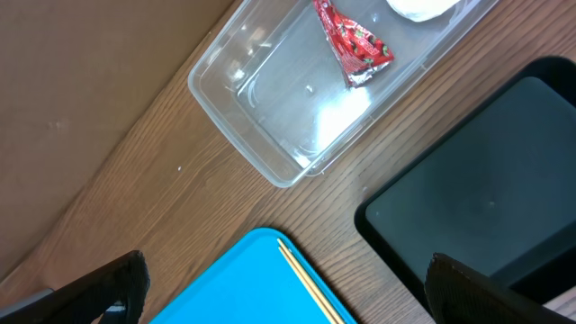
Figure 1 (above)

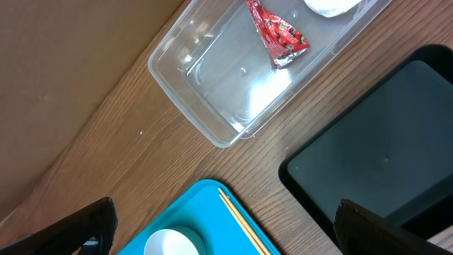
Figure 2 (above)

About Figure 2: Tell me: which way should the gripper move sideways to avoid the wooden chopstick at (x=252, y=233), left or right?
left

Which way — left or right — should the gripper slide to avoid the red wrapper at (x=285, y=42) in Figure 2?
left

